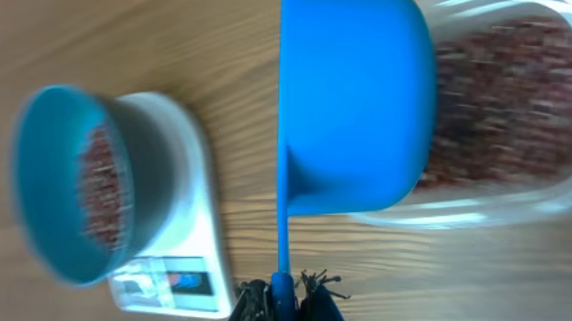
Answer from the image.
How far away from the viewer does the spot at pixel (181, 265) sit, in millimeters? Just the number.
411
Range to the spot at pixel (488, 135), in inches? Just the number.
9.6
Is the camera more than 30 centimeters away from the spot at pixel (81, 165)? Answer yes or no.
yes
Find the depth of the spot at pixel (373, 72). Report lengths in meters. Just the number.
0.121
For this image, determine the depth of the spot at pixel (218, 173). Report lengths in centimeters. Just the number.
40.3
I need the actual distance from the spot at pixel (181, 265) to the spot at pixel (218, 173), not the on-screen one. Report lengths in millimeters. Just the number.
95
